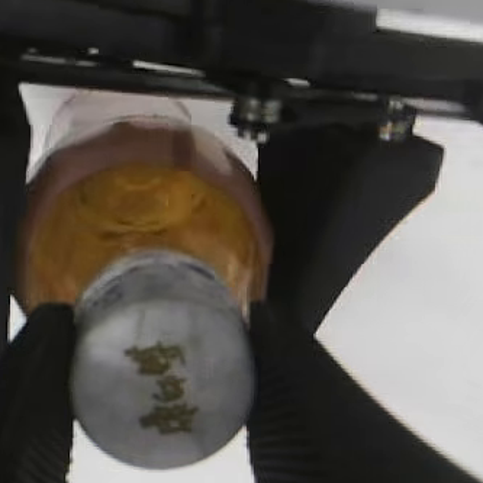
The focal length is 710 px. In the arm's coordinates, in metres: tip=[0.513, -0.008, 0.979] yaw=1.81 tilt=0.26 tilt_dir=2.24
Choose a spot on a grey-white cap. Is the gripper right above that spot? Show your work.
Grey-white cap: pixel (166, 379)
Spot straight below the gripper: (164, 363)
Offset right in the image ≈ -0.003 m
Offset up in the image ≈ 0.005 m, ignoring height (the point only appears below the landing spot because of the viewpoint)
Image right, in the arm's axes = (cos(yaw), sin(yaw)) = (cos(1.81), sin(1.81)) = (-0.237, 0.972)
Image up, in the arm's axes = (-sin(yaw), cos(yaw)) = (-0.972, -0.237)
Move = offset right × image right + offset up × image up = -0.003 × (-0.237, 0.972) + 0.005 × (-0.972, -0.237) = (-0.004, -0.004) m
Goal = tip + move = (0.513, -0.008) + (-0.004, -0.004) = (0.509, -0.012) m
Distance to move = √((-0.004)² + (-0.004)²) = 0.006 m
Lined up (within 0.02 m)? 0.006 < 0.02, so yes
